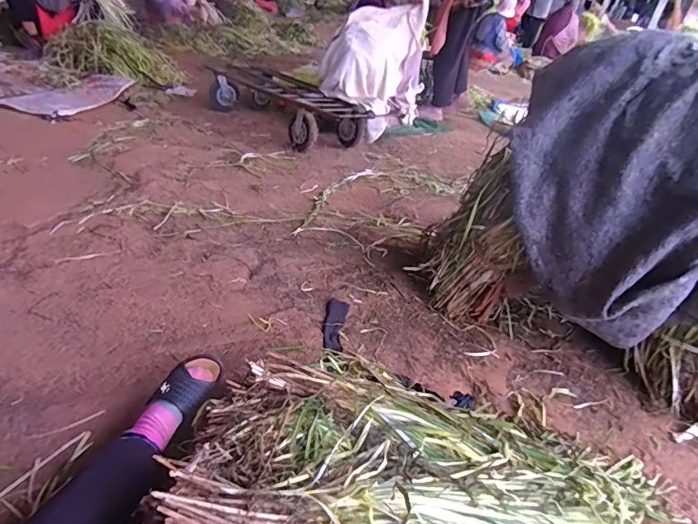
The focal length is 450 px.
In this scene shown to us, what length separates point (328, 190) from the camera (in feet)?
6.001

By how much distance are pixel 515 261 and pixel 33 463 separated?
1110mm

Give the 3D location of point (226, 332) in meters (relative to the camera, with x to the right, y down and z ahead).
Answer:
(-0.308, 0.176, 1.108)

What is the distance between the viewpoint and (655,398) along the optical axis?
109.1 cm

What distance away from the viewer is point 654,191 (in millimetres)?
952

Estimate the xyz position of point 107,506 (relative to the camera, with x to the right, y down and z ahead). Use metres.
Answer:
(-0.352, 0.356, 0.626)

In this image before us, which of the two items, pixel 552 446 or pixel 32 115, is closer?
pixel 552 446

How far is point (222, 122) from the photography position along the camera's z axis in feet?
7.686

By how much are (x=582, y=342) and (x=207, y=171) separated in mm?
1467

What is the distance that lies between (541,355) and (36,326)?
1260 mm

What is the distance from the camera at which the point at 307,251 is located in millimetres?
1438

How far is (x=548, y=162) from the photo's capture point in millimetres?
1062

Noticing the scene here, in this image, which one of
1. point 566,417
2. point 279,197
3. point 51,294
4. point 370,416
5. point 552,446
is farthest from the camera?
point 279,197

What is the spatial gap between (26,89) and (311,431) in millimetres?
2491

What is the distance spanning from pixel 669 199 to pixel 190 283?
1.136 meters

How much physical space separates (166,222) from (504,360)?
3.714ft

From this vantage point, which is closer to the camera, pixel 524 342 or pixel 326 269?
pixel 524 342

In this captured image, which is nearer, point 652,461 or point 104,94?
point 652,461

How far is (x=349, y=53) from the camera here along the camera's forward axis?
6.973 ft

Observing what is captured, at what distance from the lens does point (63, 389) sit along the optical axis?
0.915m

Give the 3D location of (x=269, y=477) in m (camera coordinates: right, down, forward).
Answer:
(-0.116, 0.311, 0.631)

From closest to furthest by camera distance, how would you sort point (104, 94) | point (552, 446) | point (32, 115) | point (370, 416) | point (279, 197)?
point (370, 416), point (552, 446), point (279, 197), point (32, 115), point (104, 94)

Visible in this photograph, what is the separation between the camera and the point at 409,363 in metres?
1.096
